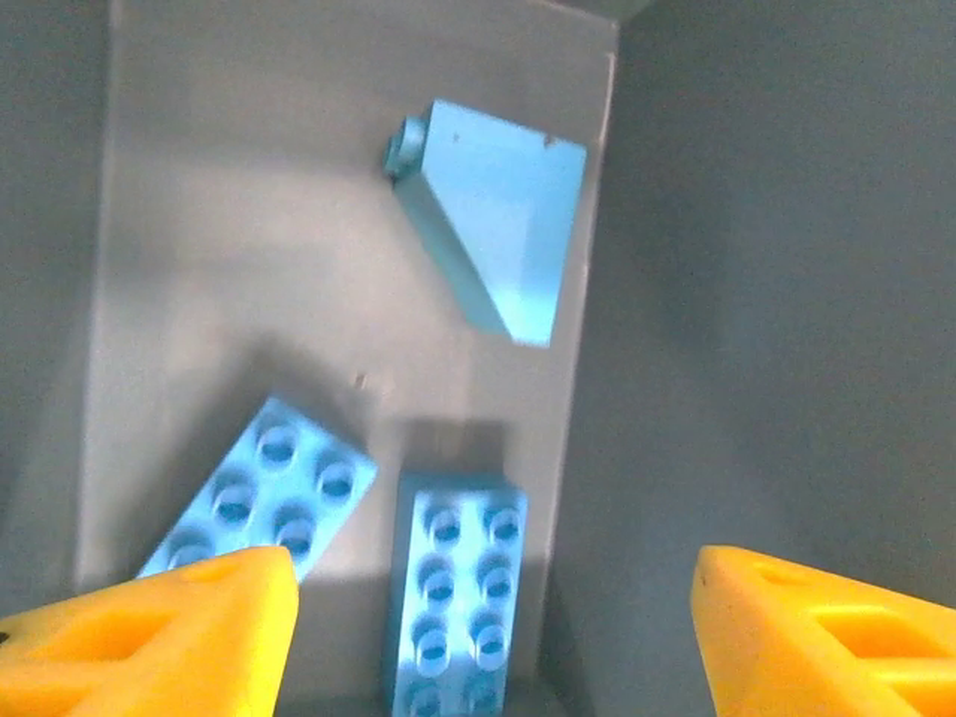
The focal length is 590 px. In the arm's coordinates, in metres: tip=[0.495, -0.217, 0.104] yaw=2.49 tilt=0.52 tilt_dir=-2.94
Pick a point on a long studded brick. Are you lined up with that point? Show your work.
Long studded brick: at (457, 590)
Going straight down, the gripper lands at: (402, 475)
Error right in the image ~ 0.012 m
Error up in the image ~ -0.029 m
Image right, in the arm's axes = (cos(yaw), sin(yaw)) = (cos(2.49), sin(2.49)) = (-0.795, 0.606)
Image up, in the arm's axes = (-sin(yaw), cos(yaw)) = (-0.606, -0.795)
Move = error right * image right + error up * image up = 0.012 * (-0.795, 0.606) + (-0.029) * (-0.606, -0.795) = (0.008, 0.030) m
New position = tip + move = (0.495, -0.217) + (0.008, 0.030) = (0.503, -0.187) m
Length of the move = sqrt(0.008**2 + 0.030**2) = 0.031 m
Lined up (within 0.02 m)? 0.031 >= 0.02, so no
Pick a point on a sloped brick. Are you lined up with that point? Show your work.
Sloped brick: at (501, 224)
Going straight down, the gripper lands at: (402, 475)
Error right in the image ~ 0.017 m
Error up in the image ~ 0.063 m
Image right, in the arm's axes = (cos(yaw), sin(yaw)) = (cos(2.49), sin(2.49)) = (-0.795, 0.606)
Image up, in the arm's axes = (-sin(yaw), cos(yaw)) = (-0.606, -0.795)
Move = error right * image right + error up * image up = 0.017 * (-0.795, 0.606) + 0.063 * (-0.606, -0.795) = (-0.052, -0.040) m
New position = tip + move = (0.495, -0.217) + (-0.052, -0.040) = (0.443, -0.257) m
Length of the move = sqrt((-0.052)**2 + (-0.040)**2) = 0.066 m
Lined up (within 0.02 m)? 0.066 >= 0.02, so no
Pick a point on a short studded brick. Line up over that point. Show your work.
Short studded brick: at (266, 501)
Going straight down, the gripper lands at: (402, 475)
Error right in the image ~ -0.035 m
Error up in the image ~ 0.000 m
Image right, in the arm's axes = (cos(yaw), sin(yaw)) = (cos(2.49), sin(2.49)) = (-0.795, 0.606)
Image up, in the arm's axes = (-sin(yaw), cos(yaw)) = (-0.606, -0.795)
Move = error right * image right + error up * image up = -0.035 * (-0.795, 0.606) + 0.000 * (-0.606, -0.795) = (0.028, -0.021) m
New position = tip + move = (0.495, -0.217) + (0.028, -0.021) = (0.523, -0.238) m
Length of the move = sqrt(0.028**2 + (-0.021)**2) = 0.035 m
Already lined up (within 0.02 m)? 0.035 >= 0.02, so no
